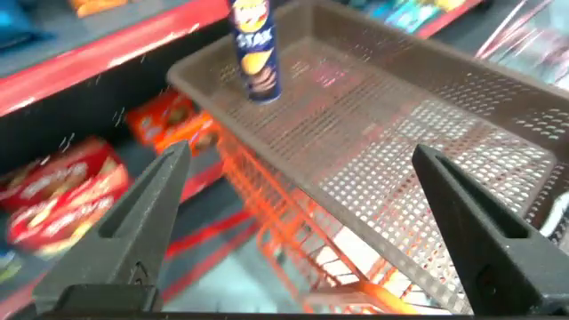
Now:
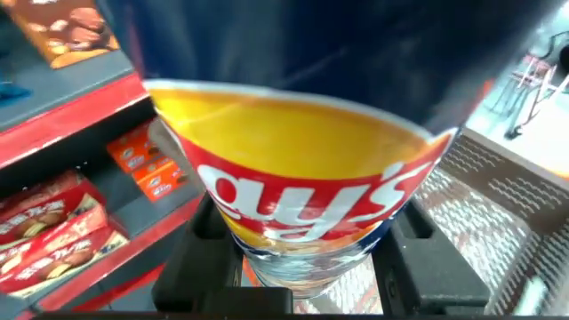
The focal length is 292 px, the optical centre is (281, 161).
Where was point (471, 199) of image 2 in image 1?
[500, 140]
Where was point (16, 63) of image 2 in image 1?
[44, 12]
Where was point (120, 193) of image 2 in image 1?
[139, 161]
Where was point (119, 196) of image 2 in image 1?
[138, 163]
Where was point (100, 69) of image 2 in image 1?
[122, 16]
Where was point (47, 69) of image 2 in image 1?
[73, 17]
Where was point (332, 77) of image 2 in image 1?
moved
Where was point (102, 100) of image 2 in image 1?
[124, 43]
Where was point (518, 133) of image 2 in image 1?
hidden
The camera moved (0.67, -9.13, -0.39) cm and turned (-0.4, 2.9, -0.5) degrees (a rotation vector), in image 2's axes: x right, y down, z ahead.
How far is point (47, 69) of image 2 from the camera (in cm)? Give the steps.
In image 1: (73, 17)
Lens distortion: small
Without the rotation = (73, 17) rotated by (0.4, -2.9, 0.5) degrees = (50, 7)
Disparity in y = 7 - 69 = -62 px
Pixels from centre = 7 - 161 = -154 px
Depth = (focal length * move down - pixels from centre * move ahead) / disparity = (292 * (-9.13) - (-154) * (-0.39)) / (-62) = (-2665.96 - 60.06) / (-62) = -2726.02 / (-62) = 44.0 cm
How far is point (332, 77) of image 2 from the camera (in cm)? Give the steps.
In image 1: it moved, so can't triangulate
Estimated depth ~ 3.7 cm
